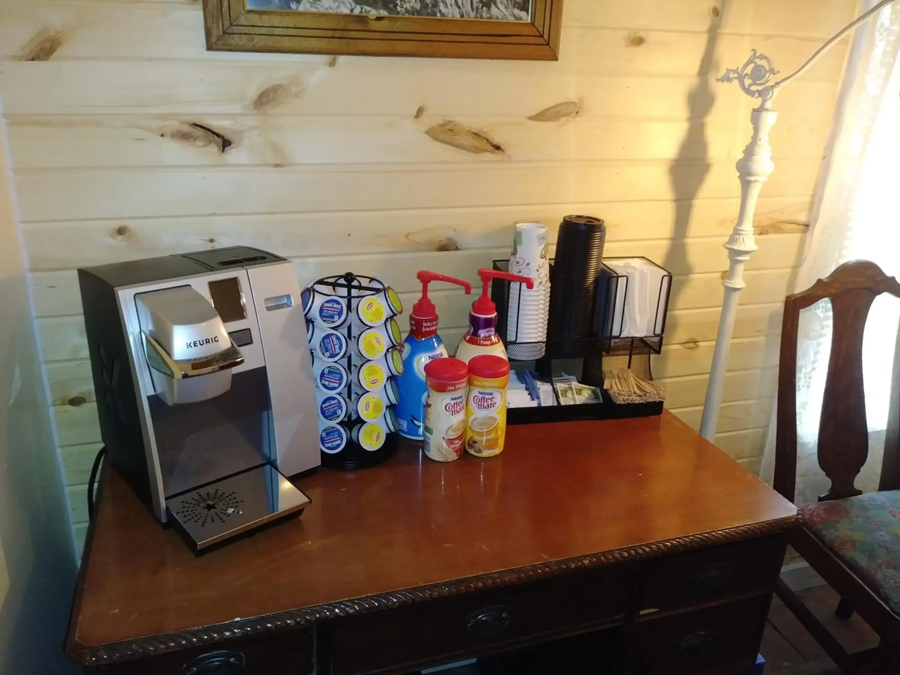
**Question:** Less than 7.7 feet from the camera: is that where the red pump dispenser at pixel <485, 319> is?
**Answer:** yes

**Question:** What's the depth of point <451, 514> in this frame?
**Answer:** 4.7 feet

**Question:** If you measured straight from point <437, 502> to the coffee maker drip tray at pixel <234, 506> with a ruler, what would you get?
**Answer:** 1.0 feet

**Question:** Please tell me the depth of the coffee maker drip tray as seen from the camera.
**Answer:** 4.5 feet

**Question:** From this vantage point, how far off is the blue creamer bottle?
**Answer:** 5.2 feet

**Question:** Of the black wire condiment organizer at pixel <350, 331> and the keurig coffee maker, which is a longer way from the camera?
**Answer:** the black wire condiment organizer

